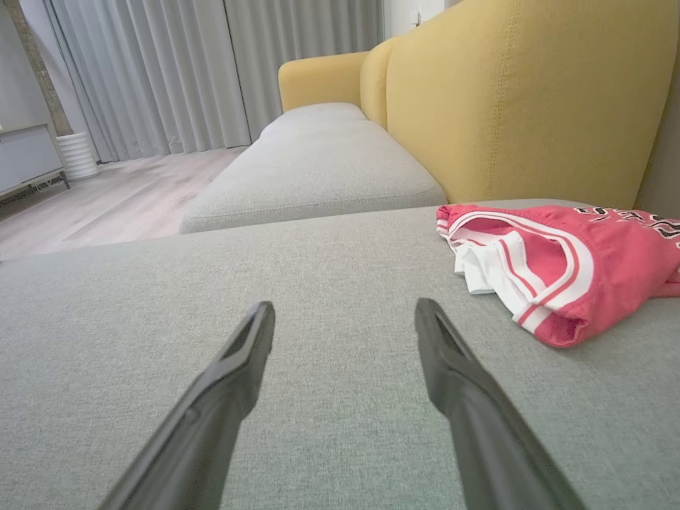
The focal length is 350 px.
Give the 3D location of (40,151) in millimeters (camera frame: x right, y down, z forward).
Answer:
(-2232, -771, 2593)

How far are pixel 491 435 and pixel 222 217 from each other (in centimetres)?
69.2

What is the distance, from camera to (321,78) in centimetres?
274.0

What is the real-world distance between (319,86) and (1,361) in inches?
112.58

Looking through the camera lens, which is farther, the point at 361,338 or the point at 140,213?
the point at 140,213

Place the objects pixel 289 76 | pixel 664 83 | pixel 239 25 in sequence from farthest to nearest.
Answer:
1. pixel 239 25
2. pixel 289 76
3. pixel 664 83

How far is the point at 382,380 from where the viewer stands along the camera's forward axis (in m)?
0.213

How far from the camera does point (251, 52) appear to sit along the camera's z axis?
11.306 ft

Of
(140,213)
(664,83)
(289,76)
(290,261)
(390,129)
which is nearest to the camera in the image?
(290,261)

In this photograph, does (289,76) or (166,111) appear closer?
(289,76)

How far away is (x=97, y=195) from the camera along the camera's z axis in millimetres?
2518

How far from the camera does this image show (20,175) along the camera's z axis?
2.390 meters

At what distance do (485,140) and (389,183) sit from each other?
0.632ft

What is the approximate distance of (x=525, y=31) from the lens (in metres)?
0.524

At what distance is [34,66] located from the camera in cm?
287.0

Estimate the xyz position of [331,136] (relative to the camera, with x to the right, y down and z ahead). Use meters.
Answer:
(-0.029, -0.392, 1.192)

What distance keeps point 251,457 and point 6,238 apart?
8.044 ft

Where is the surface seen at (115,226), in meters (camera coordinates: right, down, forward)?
(-1.156, -0.147, 1.798)

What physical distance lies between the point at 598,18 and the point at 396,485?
667 mm

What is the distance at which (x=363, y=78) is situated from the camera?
2.416 meters

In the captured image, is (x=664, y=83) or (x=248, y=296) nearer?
(x=248, y=296)

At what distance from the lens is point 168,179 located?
271.1cm

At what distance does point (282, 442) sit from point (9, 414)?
19.0 cm
